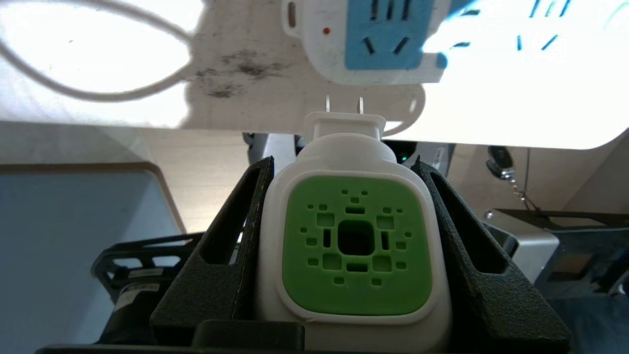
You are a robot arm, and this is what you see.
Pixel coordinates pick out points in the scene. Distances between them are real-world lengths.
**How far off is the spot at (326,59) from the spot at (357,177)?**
7.7 cm

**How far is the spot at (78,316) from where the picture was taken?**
91.3 cm

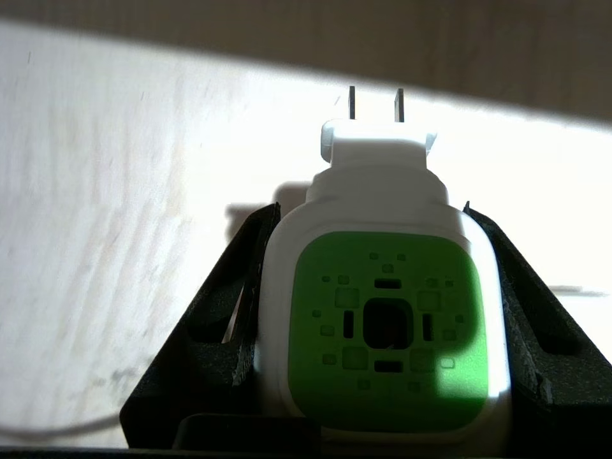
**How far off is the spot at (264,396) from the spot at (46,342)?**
18.0 cm

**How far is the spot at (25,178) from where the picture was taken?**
21.0 cm

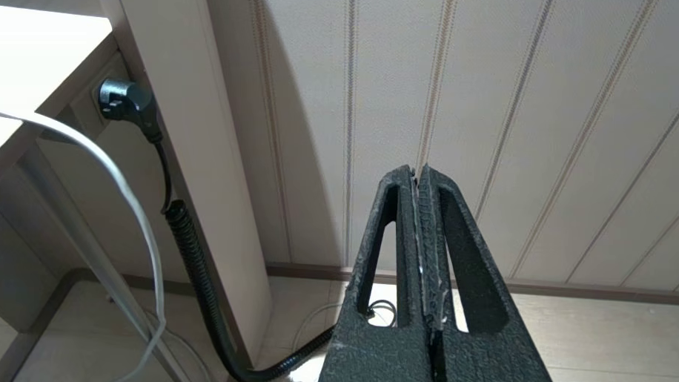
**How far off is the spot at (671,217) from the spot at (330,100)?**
66.7 cm

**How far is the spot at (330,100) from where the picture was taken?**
72.3 cm

